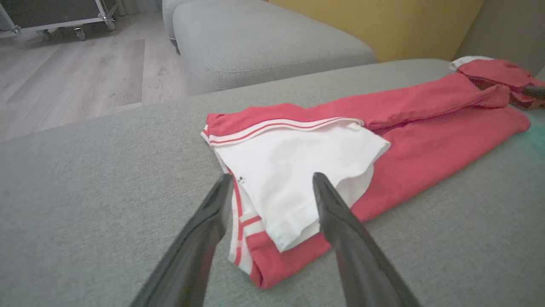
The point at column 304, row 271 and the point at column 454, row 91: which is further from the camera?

The point at column 454, row 91 is further.

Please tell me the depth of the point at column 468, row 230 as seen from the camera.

It's 172 mm away.

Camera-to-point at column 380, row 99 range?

About 272 mm from the camera.

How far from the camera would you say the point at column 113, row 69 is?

1309 mm or so.

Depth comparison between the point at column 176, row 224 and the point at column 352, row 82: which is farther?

The point at column 352, row 82 sits farther back.

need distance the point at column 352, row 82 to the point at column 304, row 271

I'd say 325 mm.

